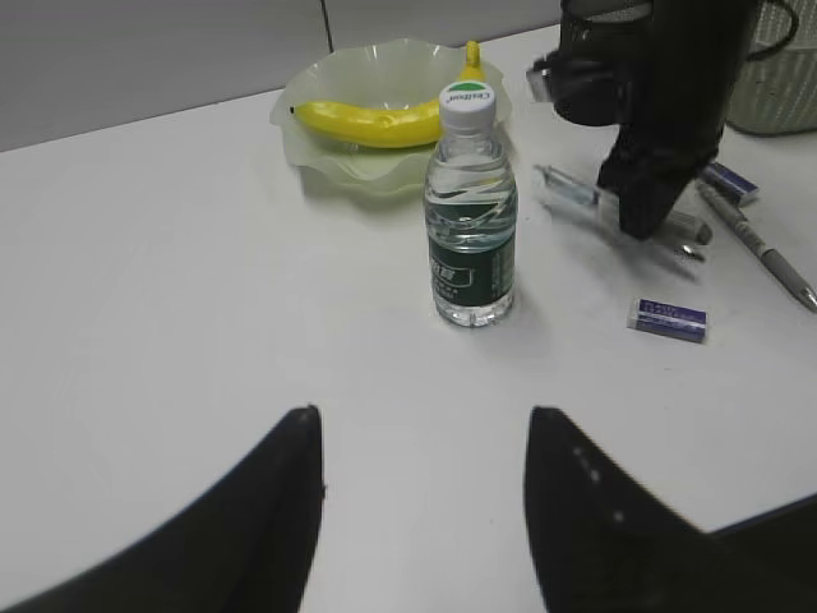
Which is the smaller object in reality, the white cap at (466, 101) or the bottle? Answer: the white cap
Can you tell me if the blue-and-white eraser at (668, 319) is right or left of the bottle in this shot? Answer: right
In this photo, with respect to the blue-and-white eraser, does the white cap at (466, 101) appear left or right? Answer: left
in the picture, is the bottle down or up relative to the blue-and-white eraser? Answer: up
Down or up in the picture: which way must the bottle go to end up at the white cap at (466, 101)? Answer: up
